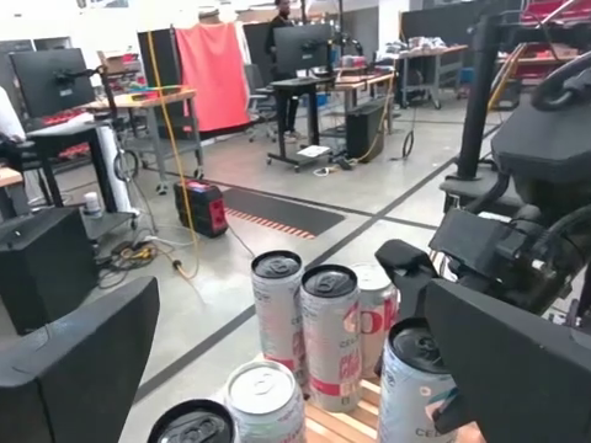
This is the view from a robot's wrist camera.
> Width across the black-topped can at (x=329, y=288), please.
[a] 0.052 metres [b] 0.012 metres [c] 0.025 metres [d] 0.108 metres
a
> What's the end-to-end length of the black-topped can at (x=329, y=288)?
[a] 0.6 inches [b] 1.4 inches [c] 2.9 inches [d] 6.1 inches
d
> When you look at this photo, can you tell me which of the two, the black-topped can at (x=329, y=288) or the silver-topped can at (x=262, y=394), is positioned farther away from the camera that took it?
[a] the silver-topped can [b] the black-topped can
b
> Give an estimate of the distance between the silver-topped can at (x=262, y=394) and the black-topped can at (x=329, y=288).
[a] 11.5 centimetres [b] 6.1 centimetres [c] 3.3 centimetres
a
